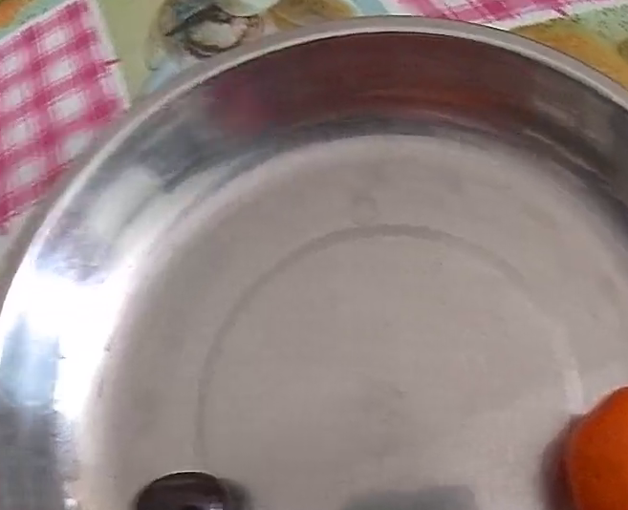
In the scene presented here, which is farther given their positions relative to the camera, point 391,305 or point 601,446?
point 391,305

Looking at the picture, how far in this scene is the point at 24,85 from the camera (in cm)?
25.6

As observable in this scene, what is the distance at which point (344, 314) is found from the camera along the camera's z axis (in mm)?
178

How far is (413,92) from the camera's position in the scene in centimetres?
19.3

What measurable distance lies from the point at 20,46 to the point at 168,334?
0.646 ft

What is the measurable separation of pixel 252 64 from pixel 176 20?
91mm

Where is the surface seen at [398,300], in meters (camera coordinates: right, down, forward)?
(0.026, 0.013, 0.178)

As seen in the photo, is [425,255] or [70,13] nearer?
[425,255]

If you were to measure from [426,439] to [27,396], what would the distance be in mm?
120

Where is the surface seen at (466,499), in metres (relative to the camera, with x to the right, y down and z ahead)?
(0.045, 0.065, 0.149)

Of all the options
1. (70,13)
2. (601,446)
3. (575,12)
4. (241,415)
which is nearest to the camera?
(601,446)

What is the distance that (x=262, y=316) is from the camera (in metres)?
0.182

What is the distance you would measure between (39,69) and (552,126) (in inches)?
8.99

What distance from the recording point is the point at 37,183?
0.225 meters

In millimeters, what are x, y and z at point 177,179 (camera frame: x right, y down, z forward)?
(-45, -27, 195)

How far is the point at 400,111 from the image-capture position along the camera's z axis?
0.646 feet

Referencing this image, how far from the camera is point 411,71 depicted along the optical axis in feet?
0.621

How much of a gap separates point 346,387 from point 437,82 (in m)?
0.104

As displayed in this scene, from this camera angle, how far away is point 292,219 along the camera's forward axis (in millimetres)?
195

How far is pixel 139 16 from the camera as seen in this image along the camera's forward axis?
26.0 centimetres

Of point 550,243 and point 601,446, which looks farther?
point 550,243

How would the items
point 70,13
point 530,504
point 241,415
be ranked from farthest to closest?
point 70,13, point 241,415, point 530,504

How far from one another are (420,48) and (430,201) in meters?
0.051
